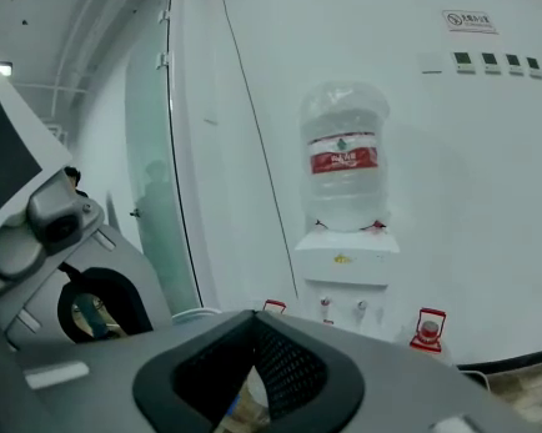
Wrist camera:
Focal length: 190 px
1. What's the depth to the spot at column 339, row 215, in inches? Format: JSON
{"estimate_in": 21.3}
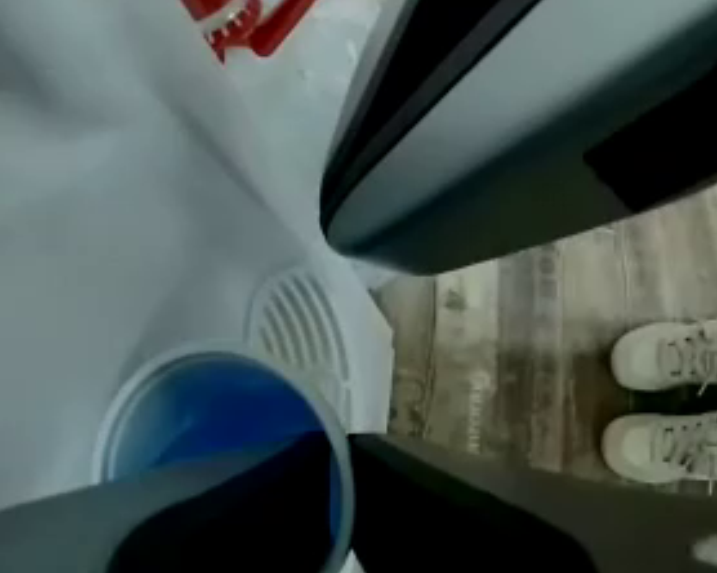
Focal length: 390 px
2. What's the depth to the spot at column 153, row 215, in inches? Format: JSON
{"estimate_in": 4.3}
